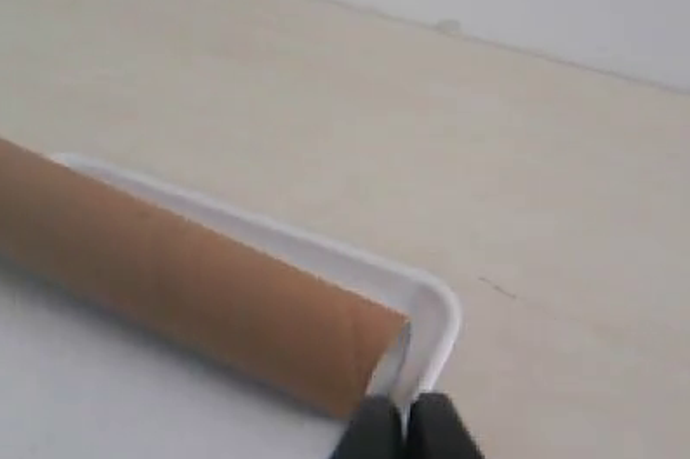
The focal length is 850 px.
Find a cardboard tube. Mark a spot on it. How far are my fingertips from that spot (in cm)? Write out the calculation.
Where the fingertips would meet: at (408, 455), depth ≈ 12.0 cm
Cardboard tube: at (308, 338), depth ≈ 35.5 cm
Ahead = object depth − fingertip depth = 35.5 − 12.0 = 23.5 cm
Right of the fingertips ≈ -4.3 cm
Down from the fingertips ≈ 1.4 cm
Straight-line distance = √(ahead² + right² + down²) = √(23.5² + (-4.3)² + 1.4²) = 23.9 cm
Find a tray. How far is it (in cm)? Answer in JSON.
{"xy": [105, 454], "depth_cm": 35.8}
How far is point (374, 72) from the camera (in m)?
0.602
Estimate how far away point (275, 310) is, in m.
0.361
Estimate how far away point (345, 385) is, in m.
0.350
